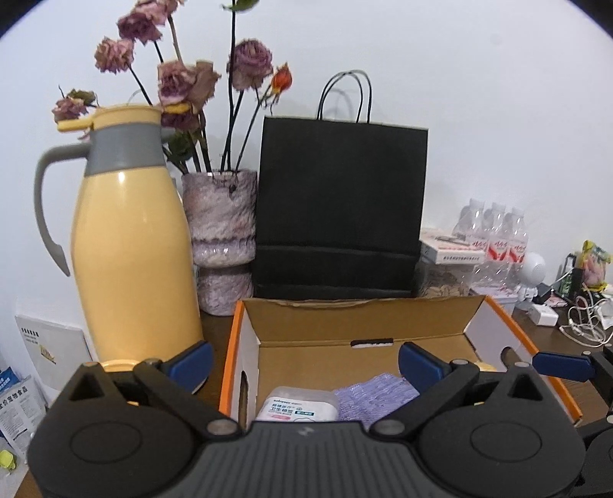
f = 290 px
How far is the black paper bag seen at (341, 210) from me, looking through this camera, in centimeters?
Somewhere near 41.5 centimeters.
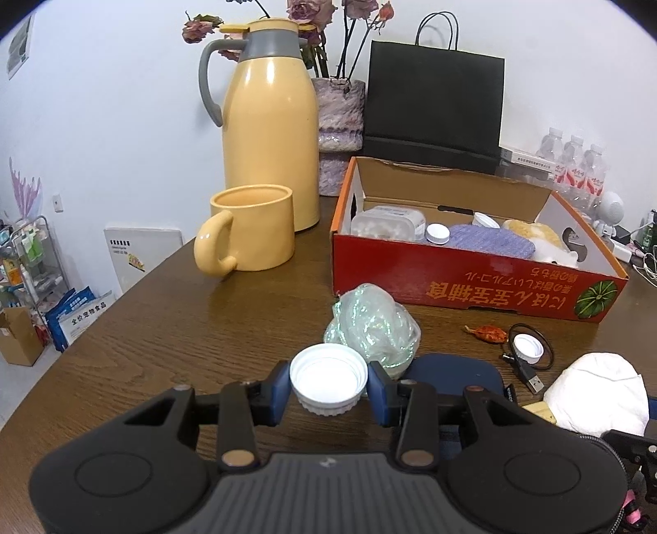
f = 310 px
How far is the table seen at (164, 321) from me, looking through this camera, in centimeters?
Somewhere near 25.5 centimeters.
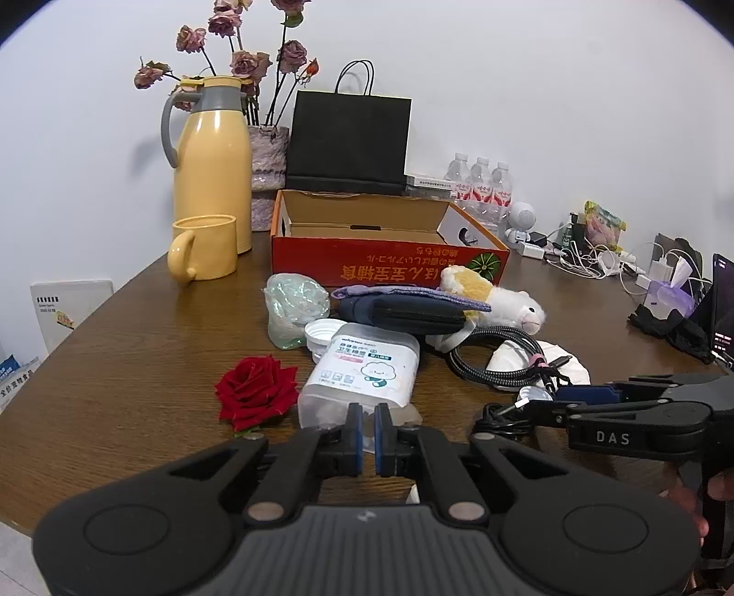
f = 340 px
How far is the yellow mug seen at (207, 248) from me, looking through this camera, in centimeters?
Somewhere near 40.8 centimeters.
